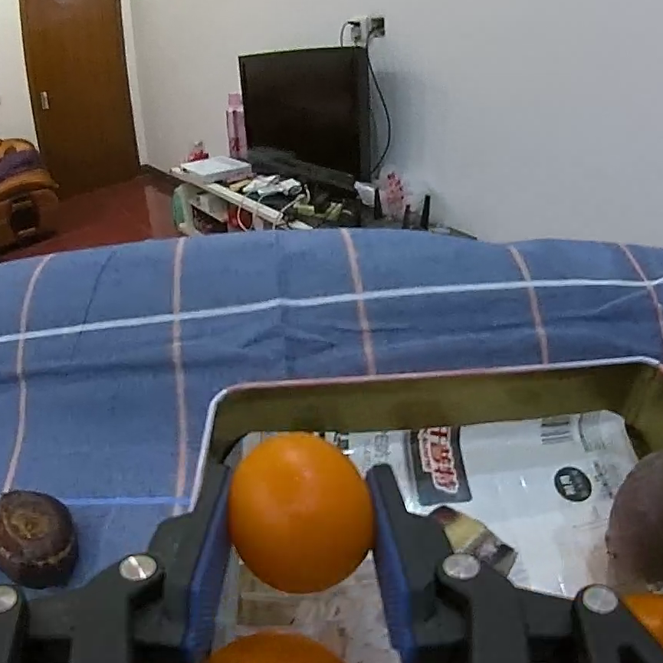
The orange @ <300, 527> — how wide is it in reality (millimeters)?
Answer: 35 millimeters
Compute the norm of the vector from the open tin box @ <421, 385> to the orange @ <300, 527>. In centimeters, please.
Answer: 10.0 centimeters
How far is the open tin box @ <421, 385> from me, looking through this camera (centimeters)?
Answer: 17.9 centimeters
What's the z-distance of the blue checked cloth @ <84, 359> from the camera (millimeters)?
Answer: 219 millimeters
